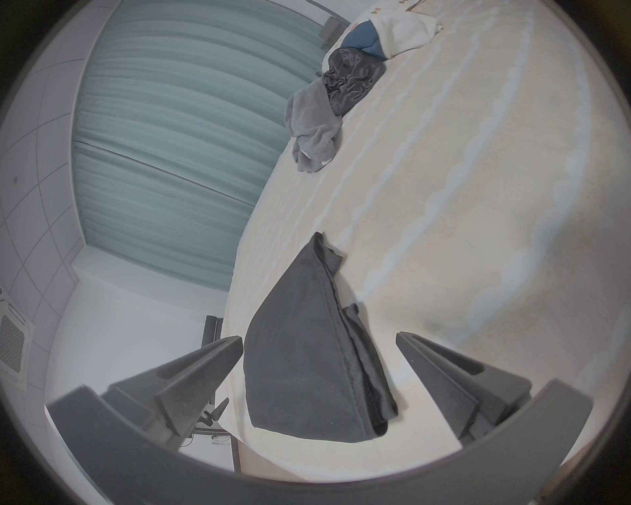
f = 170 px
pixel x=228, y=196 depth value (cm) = 151.0
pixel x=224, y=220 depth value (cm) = 167.3
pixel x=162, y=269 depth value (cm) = 194.4
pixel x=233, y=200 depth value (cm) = 155.1
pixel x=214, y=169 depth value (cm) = 130.6
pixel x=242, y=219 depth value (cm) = 171.3
